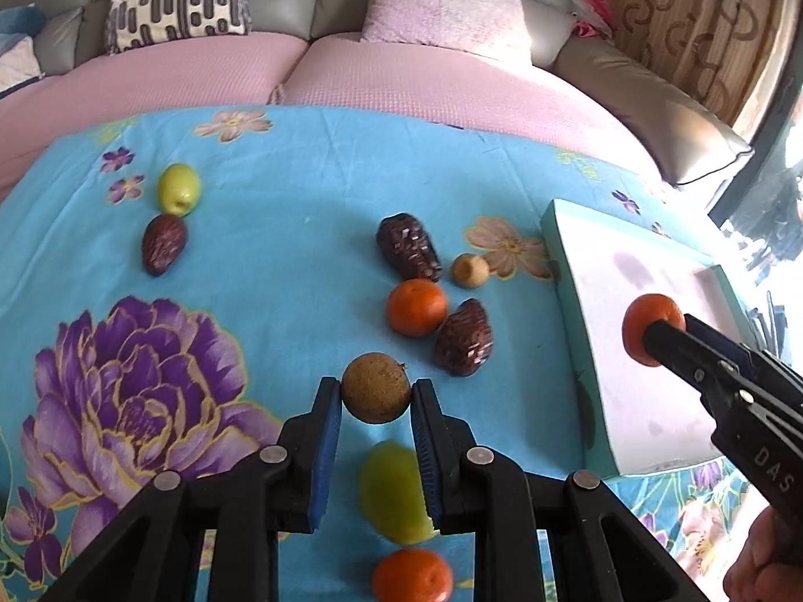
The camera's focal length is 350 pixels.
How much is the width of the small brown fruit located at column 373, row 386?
about 2.2 cm

